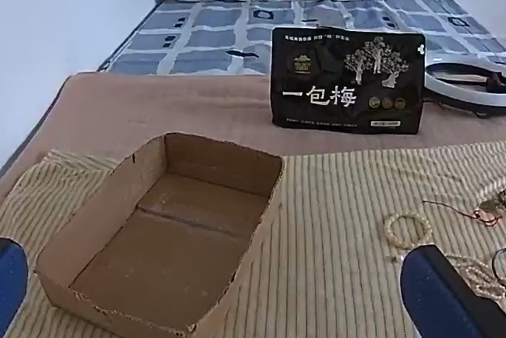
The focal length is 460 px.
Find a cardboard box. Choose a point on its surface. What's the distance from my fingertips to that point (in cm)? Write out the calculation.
Where the fingertips would meet: at (208, 234), depth ≈ 13.1 cm
Cardboard box: at (148, 258), depth ≈ 46.8 cm
Ahead = object depth - fingertip depth = 46.8 - 13.1 = 33.7 cm
Right of the fingertips ≈ -6.5 cm
Down from the fingertips ≈ 11.7 cm
Total distance = sqrt(ahead^2 + right^2 + down^2) = sqrt(33.7^2 + (-6.5)^2 + 11.7^2) = 36.3 cm
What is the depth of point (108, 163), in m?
0.630
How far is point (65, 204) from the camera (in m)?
0.552
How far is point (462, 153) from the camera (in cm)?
59.5
